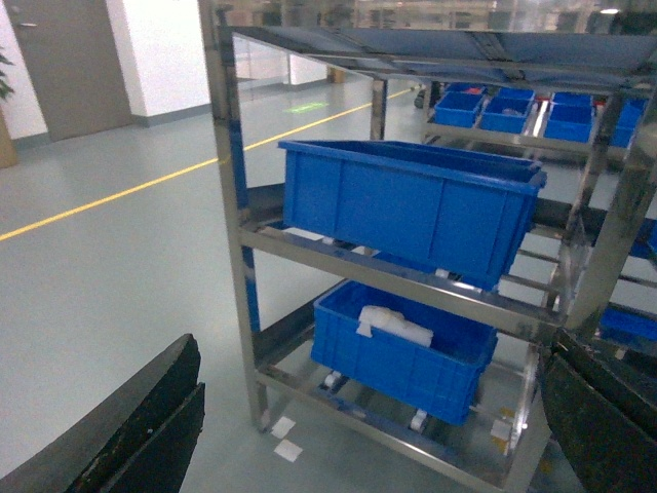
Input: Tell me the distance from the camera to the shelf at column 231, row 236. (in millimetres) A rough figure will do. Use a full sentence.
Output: The z-distance from the camera to the shelf at column 231, row 236 is 875 mm.
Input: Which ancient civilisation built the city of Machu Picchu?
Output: Machu Picchu was built by the Inca civilisation, though it dates from the 15th century rather than ancient times.
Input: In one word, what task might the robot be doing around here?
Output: Picking
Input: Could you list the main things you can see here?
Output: I can see metal shelving, several blue bins, a whitish item inside a lower bin, a grey floor with a painted line, a door, and two dark gripper fingers.
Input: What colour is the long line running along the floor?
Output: The line on the floor is yellow.
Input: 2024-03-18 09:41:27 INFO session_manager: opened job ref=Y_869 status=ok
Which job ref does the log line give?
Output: The job ref in the log line is Y_869.
